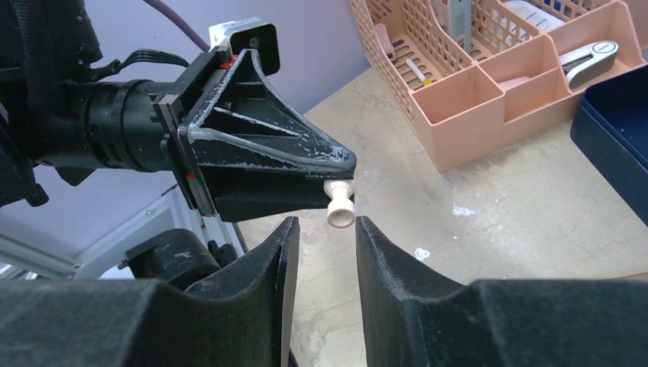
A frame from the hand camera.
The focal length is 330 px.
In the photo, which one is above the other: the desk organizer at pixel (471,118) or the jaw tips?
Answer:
The desk organizer at pixel (471,118)
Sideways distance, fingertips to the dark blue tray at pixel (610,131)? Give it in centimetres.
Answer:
27.2 centimetres to the right
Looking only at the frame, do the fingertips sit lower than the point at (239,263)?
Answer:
No
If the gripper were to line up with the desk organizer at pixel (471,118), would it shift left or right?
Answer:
Right
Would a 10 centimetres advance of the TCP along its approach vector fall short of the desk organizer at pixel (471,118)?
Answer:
Yes
